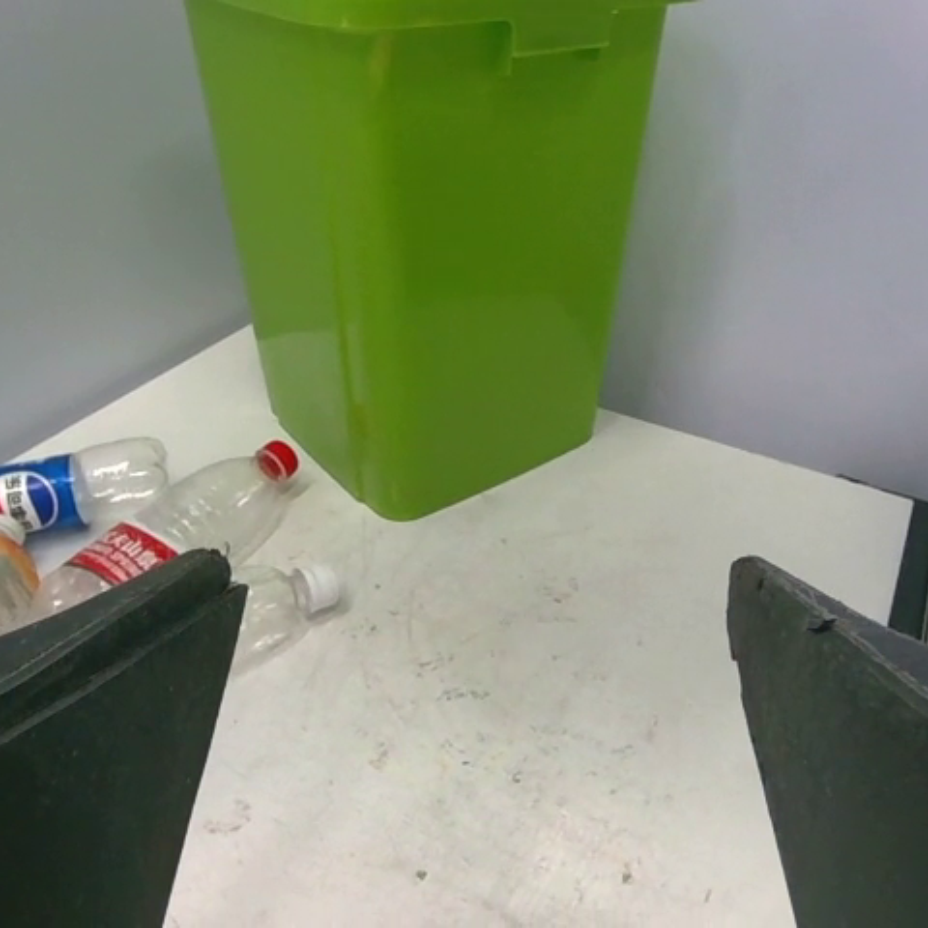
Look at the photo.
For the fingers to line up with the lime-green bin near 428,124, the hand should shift 4.4 centimeters left.
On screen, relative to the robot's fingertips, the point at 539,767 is lower.
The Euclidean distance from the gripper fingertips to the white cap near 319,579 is 43.7 centimeters.
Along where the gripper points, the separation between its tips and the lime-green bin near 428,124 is 38.1 centimeters.
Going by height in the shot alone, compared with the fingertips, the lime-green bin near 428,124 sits higher.
